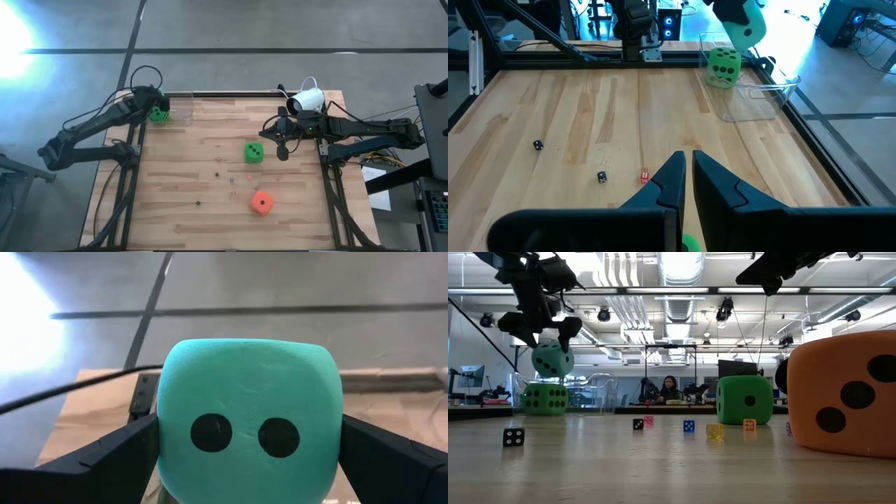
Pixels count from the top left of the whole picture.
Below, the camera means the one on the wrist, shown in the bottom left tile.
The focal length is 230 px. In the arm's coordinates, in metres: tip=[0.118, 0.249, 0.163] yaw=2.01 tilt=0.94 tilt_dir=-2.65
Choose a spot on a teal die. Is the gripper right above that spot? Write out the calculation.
Teal die: at (249, 416)
Where the gripper would land: (246, 419)
Gap right in the picture: about 0.000 m
Gap up in the picture: about -0.007 m
Picture right, in the arm's axes = (cos(yaw), sin(yaw)) = (cos(2.01), sin(2.01)) = (-0.425, 0.905)
Picture up, in the arm's axes = (-sin(yaw), cos(yaw)) = (-0.905, -0.425)
Move = gap right * picture right + gap up * picture up = 0.000 * (-0.425, 0.905) + (-0.007) * (-0.905, -0.425) = (0.006, 0.003) m
New position = tip + move = (0.118, 0.249) + (0.006, 0.003) = (0.124, 0.252) m
Distance to move = sqrt(0.006^2 + 0.003^2) = 0.007 m
Lined up (within 0.02 m)? 0.007 < 0.02, so yes
